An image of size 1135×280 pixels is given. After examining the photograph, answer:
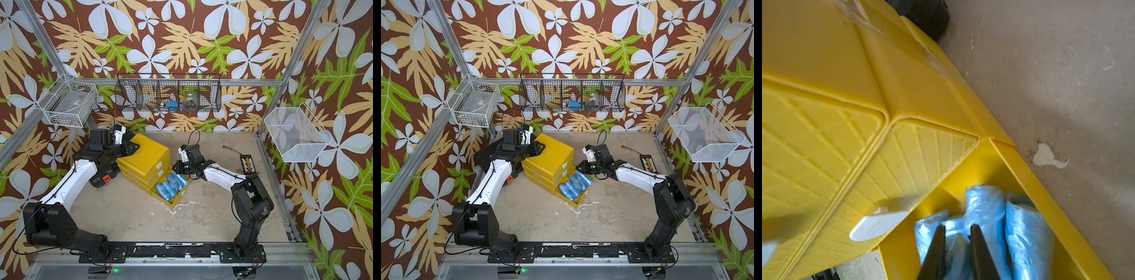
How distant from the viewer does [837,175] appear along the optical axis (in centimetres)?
8.5

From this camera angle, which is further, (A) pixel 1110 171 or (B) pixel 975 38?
(B) pixel 975 38

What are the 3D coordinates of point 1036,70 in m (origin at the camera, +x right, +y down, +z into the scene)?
(0.095, -0.070, 0.185)

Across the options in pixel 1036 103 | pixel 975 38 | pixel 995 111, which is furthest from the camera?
pixel 975 38

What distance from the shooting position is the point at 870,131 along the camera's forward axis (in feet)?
0.241

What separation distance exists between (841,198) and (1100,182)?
188mm

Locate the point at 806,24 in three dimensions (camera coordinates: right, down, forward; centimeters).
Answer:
(-5.5, -4.2, 7.0)

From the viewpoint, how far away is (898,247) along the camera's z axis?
22.9 centimetres

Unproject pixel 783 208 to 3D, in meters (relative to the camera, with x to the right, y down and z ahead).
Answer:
(-0.074, 0.029, 0.084)

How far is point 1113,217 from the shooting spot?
0.446 ft

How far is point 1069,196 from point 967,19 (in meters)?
0.248

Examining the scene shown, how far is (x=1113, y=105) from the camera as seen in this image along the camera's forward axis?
0.467ft

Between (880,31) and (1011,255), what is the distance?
187 millimetres

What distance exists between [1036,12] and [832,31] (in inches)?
8.16

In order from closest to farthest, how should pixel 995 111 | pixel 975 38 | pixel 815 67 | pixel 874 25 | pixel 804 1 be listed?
1. pixel 815 67
2. pixel 804 1
3. pixel 874 25
4. pixel 995 111
5. pixel 975 38

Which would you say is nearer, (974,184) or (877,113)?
(877,113)

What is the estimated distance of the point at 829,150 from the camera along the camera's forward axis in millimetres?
71

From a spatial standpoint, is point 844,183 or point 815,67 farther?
point 844,183

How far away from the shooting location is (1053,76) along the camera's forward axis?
0.570ft

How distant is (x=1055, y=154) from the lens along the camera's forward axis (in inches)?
6.55

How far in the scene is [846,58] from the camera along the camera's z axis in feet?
0.243

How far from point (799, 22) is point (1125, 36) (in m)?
0.222

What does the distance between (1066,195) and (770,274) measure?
0.231 m
